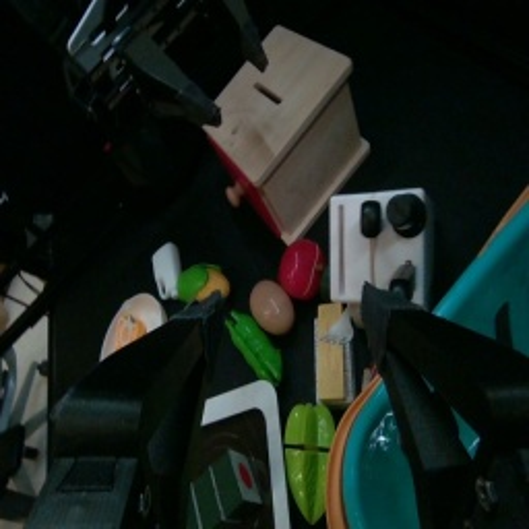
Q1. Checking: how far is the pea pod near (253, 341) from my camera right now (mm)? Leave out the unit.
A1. 366

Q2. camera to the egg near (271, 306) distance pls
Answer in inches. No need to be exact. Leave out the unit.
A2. 14

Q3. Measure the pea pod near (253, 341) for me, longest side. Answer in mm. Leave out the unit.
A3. 86

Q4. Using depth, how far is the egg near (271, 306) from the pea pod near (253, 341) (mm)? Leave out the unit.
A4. 36

